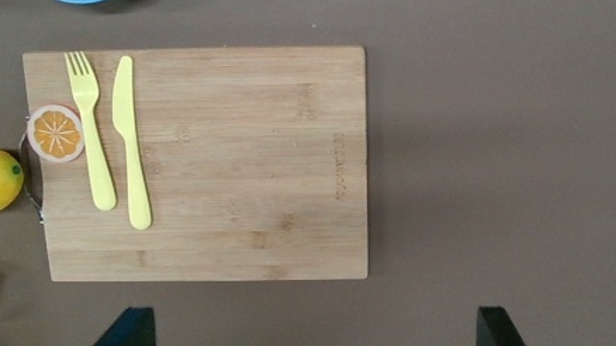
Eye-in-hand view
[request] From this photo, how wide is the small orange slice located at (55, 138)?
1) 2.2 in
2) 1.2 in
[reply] 1
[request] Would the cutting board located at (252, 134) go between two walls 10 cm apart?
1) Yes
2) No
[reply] 2
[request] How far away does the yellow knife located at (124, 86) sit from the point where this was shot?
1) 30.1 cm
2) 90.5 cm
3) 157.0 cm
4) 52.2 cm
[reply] 4
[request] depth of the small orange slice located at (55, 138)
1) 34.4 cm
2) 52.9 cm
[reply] 2
